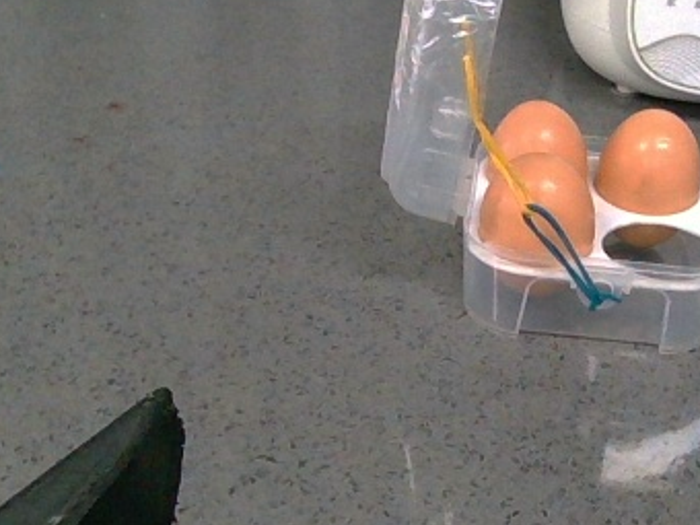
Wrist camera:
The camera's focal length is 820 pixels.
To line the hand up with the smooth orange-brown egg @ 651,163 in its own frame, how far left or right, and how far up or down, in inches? It's 2.9 in to the right and 2.5 in down in the gripper's frame.
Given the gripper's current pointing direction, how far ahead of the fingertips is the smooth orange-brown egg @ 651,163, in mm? The smooth orange-brown egg @ 651,163 is 219 mm ahead.
